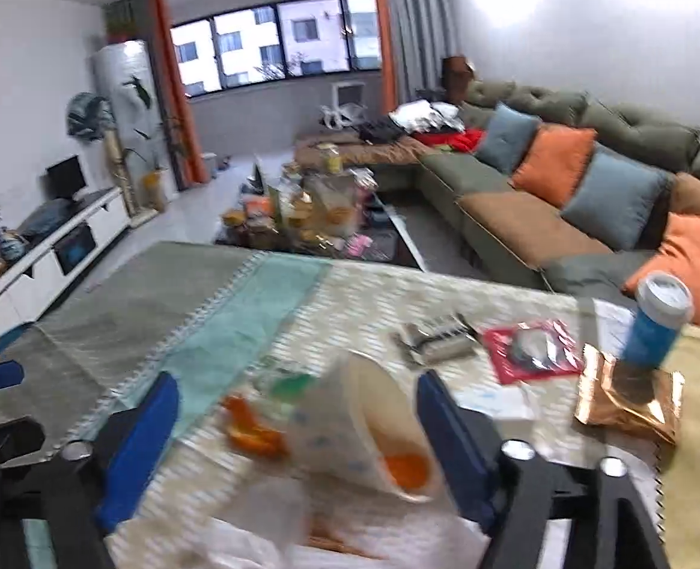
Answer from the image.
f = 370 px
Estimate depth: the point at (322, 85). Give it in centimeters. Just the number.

412.3

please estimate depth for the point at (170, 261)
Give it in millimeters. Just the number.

448

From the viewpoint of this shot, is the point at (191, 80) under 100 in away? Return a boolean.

false

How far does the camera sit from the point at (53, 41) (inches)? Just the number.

69.6

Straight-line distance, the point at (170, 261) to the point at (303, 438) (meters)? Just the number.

0.350

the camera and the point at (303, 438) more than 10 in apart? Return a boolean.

false

